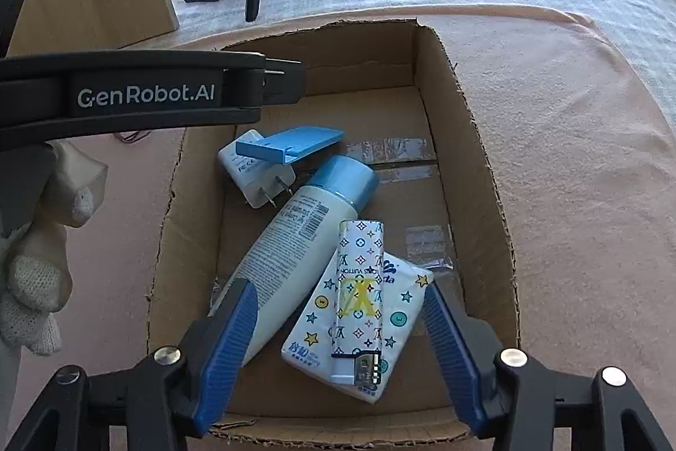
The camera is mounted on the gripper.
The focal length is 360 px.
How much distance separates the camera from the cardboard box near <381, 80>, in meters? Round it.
The cardboard box near <381, 80> sits about 0.28 m away.

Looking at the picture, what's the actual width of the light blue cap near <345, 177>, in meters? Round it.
Best guess: 0.04 m.

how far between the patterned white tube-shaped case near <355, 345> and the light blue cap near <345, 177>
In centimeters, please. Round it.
roughly 10 cm

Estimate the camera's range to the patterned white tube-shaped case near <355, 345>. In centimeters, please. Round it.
Looks like 15 cm.

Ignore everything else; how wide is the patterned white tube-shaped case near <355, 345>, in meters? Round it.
0.02 m wide.

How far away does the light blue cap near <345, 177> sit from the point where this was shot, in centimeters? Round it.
Its depth is about 22 cm.

